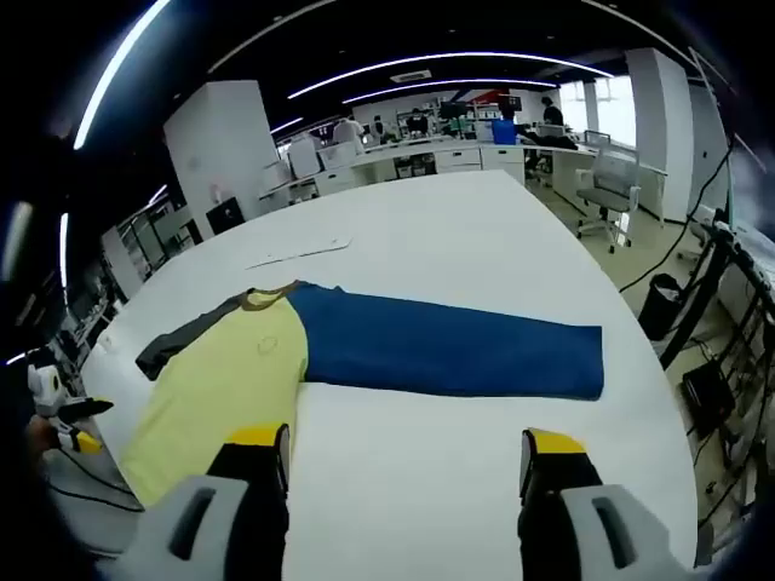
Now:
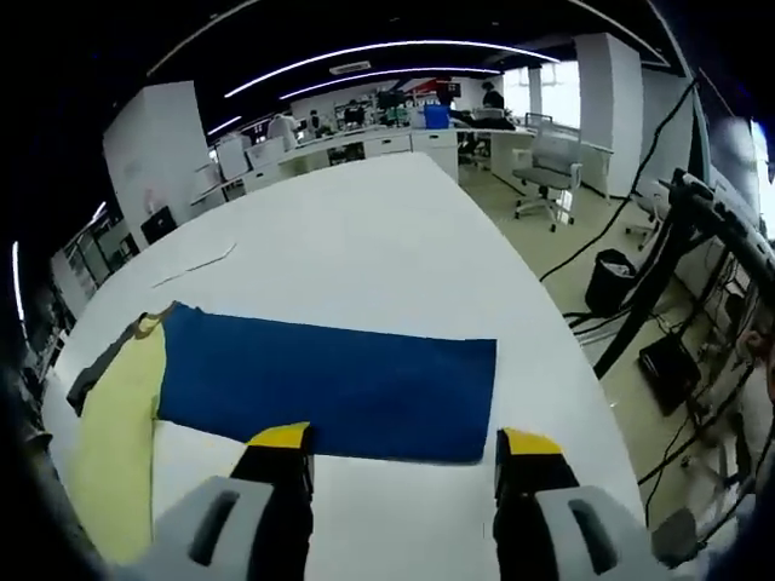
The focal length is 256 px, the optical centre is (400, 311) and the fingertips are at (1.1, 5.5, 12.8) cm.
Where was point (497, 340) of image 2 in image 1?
[601, 327]
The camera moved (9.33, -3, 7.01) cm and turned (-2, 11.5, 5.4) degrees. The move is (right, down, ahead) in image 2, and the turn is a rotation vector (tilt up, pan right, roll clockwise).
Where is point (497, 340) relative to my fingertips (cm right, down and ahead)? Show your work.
Match in image 1: (601, 327)
Lens distortion: significant, but it mostly cancels in the depth
Without the rotation = (601, 327) rotated by (2, -11.5, -5.4) degrees = (529, 302)
Shift in y = 302 - 340 = -38 px
Pixels from centre = 302 - 311 = -9 px
Depth = (focal length * move down - pixels from centre * move ahead) / shift = (256 * (-3) - (-9) * 7.01) / (-38) = (-768 - (-63.09)) / (-38) = -704.91 / (-38) = 18.6 cm
Right of the camera ≈ 7.4 cm
Down from the camera ≈ 2.3 cm
Offset = (right, down, depth) - fingertips = (7.4, 2.3, 18.6) - (1.1, 5.5, 12.8) = (6.3, -3.2, 5.8) cm
Would closing now pinch that exact spot? no
